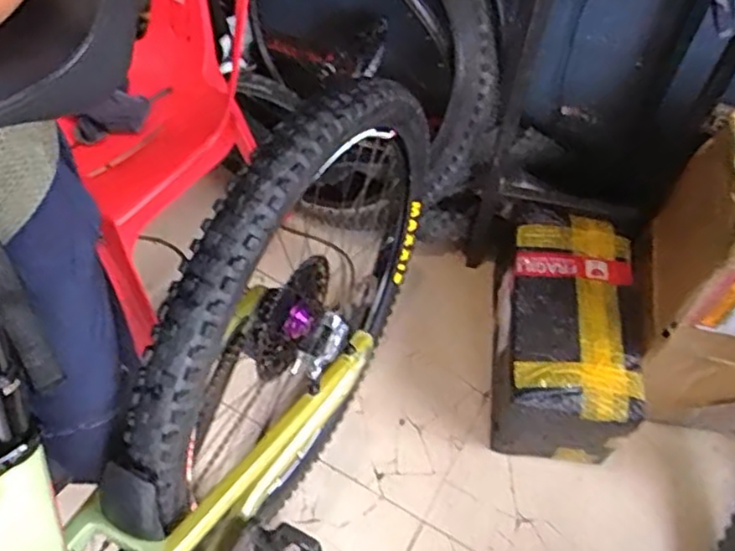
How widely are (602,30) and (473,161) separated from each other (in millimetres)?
335

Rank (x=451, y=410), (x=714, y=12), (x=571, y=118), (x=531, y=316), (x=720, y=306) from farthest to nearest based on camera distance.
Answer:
(x=571, y=118) → (x=451, y=410) → (x=531, y=316) → (x=720, y=306) → (x=714, y=12)

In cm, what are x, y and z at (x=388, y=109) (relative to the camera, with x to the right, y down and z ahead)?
(2.6, -20.4, 81.4)

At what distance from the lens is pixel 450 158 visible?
44.89 inches

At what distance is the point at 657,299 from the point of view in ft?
3.38

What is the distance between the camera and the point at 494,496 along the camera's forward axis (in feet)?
3.72

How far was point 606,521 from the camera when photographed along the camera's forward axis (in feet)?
3.67

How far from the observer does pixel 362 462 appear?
1.16 metres

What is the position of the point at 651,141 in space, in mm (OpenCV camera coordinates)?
(538, -255, 1257)

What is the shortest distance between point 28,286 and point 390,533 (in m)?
0.79

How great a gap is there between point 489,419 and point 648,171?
57.5 centimetres

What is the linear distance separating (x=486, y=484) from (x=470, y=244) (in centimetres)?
48.8

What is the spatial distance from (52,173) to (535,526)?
3.118ft

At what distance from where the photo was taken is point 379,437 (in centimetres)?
119.1

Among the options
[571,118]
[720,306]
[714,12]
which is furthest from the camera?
[571,118]

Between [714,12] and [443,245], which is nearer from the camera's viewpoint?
[714,12]

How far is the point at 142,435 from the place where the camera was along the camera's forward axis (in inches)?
24.46

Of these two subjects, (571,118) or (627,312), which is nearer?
(627,312)

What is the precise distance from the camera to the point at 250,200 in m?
0.62

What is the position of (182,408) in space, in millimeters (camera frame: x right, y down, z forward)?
(-172, 123, 617)

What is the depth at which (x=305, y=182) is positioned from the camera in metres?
0.64

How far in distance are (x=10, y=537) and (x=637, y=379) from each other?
0.86 metres

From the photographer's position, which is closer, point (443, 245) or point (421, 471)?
point (421, 471)
